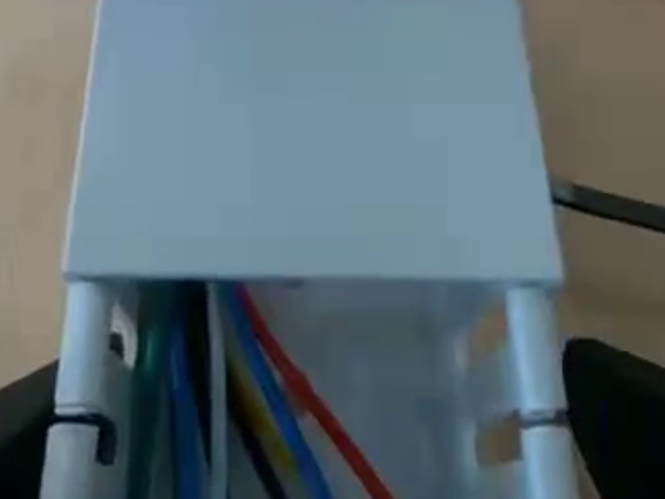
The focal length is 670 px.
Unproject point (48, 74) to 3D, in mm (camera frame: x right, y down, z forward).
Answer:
(-60, -37, 136)

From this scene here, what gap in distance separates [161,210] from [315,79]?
28mm

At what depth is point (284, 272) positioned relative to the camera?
8.0cm

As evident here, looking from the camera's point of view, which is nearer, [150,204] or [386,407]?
[150,204]

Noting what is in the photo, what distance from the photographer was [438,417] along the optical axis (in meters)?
0.117

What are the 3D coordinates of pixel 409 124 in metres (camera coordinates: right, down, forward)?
(0.010, -0.017, 0.089)

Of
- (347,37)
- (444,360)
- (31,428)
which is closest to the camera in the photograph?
(31,428)

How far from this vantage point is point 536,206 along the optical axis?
0.086m

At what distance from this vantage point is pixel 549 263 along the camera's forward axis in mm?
83

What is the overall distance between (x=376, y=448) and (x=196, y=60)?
7.0 centimetres

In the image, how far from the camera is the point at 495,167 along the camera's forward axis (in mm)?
88

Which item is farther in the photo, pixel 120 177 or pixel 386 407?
pixel 386 407

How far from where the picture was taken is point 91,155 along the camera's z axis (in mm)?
83

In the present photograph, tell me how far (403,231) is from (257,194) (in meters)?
0.019

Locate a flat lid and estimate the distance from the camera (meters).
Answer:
[304, 60], 0.091 meters

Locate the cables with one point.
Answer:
(218, 491)

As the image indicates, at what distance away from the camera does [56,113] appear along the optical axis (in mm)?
133

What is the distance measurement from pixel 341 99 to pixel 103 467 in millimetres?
56

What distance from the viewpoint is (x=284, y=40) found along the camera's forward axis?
0.302ft
